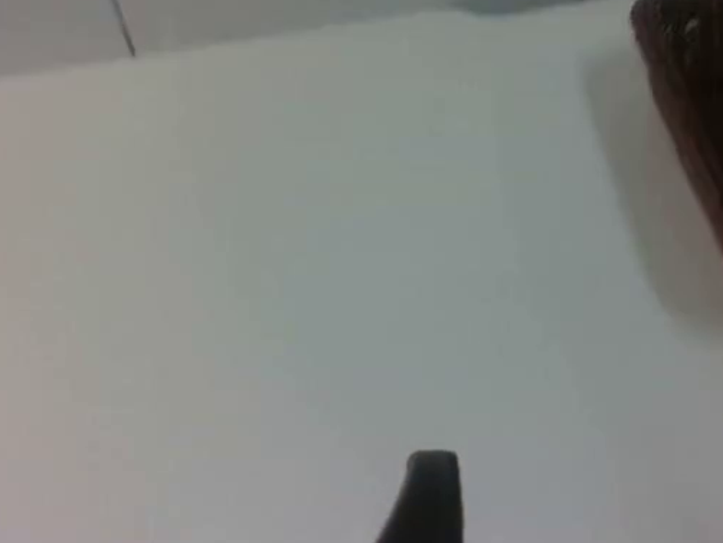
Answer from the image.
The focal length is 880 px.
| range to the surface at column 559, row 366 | 49.5 centimetres |
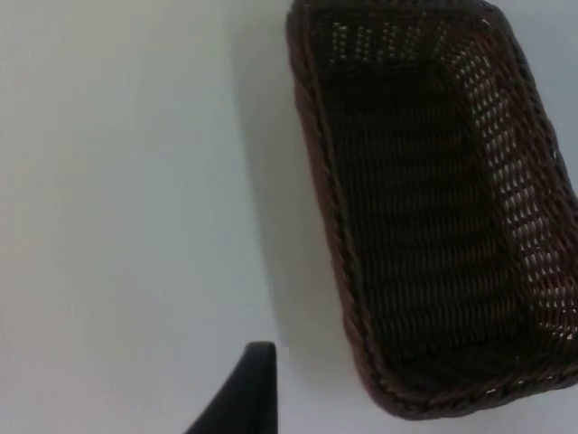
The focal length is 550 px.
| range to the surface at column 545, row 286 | 40.4 centimetres |
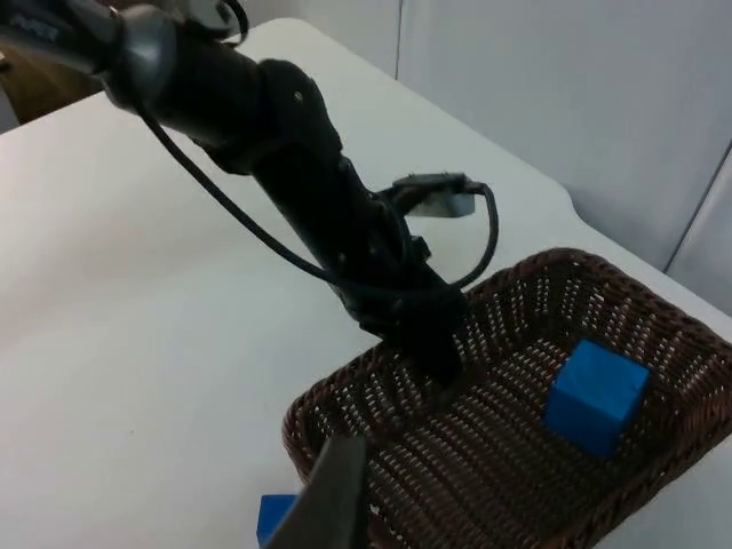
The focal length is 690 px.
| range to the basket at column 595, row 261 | 58.5 centimetres |
